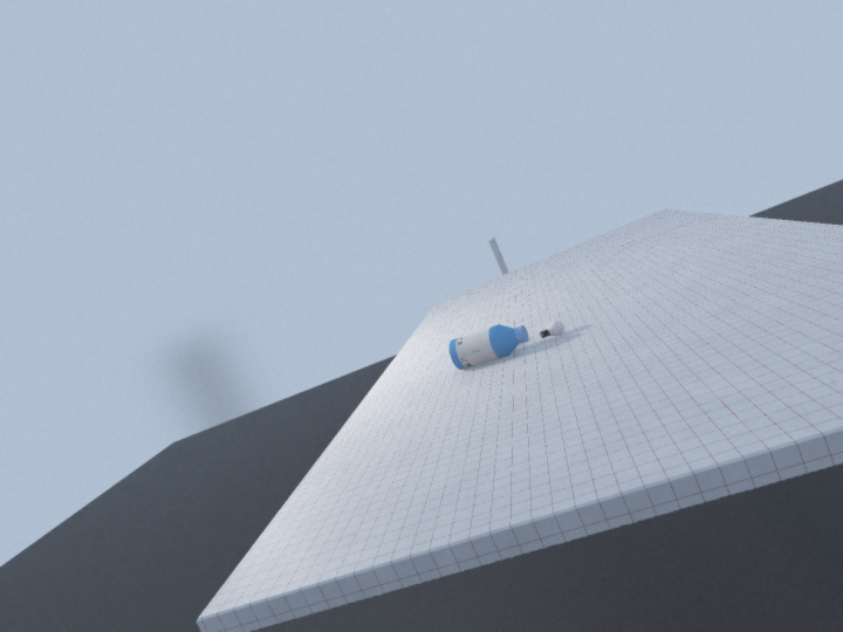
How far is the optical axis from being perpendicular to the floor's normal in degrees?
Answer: 7°.
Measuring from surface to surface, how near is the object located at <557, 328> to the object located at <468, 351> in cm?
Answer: 2.0cm.
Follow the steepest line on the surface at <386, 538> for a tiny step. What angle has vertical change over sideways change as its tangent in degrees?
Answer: 0°.
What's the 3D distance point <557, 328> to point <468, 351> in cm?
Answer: 16.5cm.
